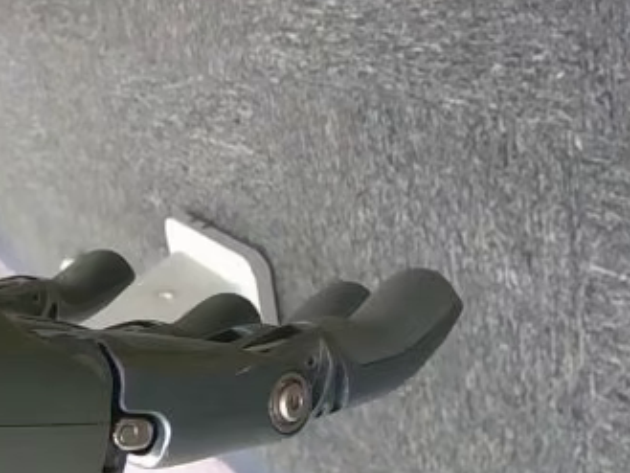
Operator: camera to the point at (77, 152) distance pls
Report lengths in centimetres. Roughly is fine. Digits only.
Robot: 203
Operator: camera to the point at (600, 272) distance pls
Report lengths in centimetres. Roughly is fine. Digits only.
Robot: 82
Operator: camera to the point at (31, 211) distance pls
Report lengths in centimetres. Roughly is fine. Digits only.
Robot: 271
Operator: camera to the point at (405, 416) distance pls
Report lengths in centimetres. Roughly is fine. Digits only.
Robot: 122
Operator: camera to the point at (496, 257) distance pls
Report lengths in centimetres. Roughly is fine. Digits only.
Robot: 93
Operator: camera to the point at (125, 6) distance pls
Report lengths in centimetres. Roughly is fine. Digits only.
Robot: 145
